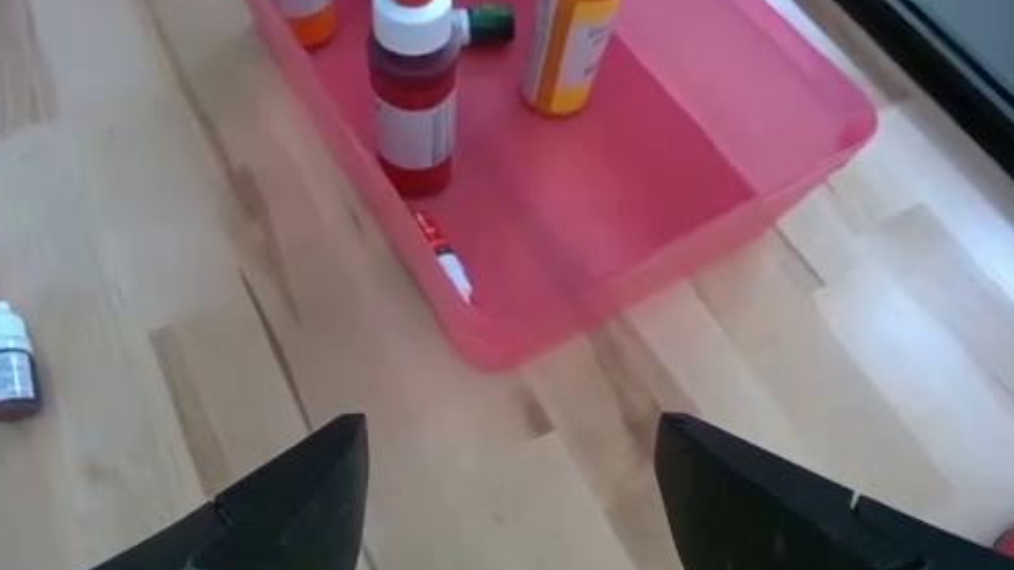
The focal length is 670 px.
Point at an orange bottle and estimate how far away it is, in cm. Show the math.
Position in the image: (570, 38)
Edge pixels: (535, 28), (603, 46)
Span in pixels = √((603 − 535)² + (46 − 28)²) = 70 px
True span ≈ 3.0 cm
Depth = focal length × true span / span in pixels = 670 × 3.0 / 70 = 28.7 cm
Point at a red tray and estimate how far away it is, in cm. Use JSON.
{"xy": [597, 198], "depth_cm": 31.3}
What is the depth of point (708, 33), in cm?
32.5
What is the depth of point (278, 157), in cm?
31.4
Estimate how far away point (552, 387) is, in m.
0.274
